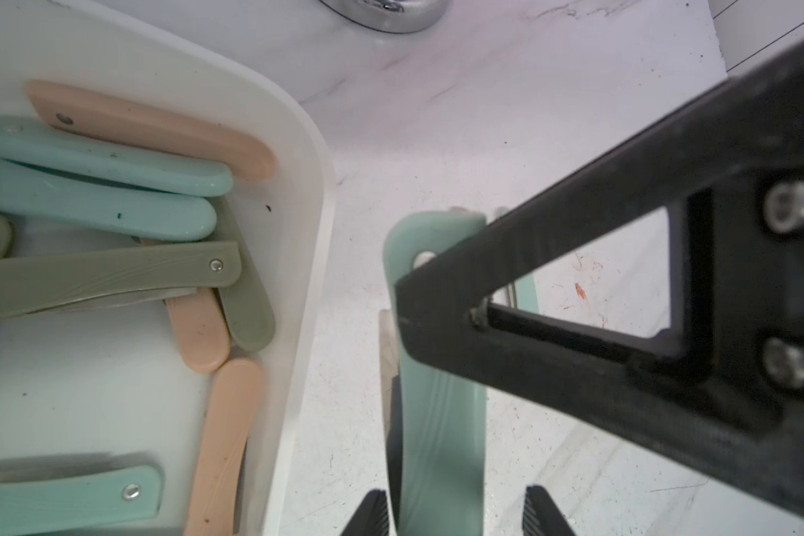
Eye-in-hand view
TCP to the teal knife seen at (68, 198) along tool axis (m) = 0.103
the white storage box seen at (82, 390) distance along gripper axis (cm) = 6.8
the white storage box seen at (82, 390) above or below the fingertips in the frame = above
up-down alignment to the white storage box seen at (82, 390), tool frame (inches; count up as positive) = -0.9
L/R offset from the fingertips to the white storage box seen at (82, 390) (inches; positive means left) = 6.4
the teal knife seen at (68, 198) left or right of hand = left
